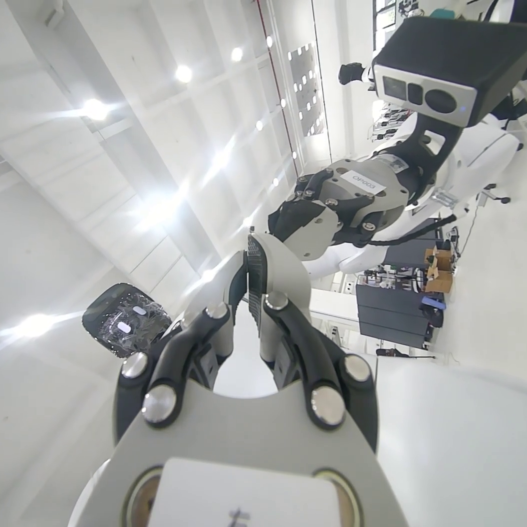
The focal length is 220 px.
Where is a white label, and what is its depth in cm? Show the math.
Position in the image: (195, 493)
Edges: (157, 492), (336, 492)
Size in pixels = 336 - 157 = 179 px
Physical size ~ 3.7 cm
Distance from the camera = focal length * physical size / size in pixels = 220 * 3.7 / 179 = 4.5 cm
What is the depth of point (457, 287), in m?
3.31
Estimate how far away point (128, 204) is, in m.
4.19
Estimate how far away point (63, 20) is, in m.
3.42
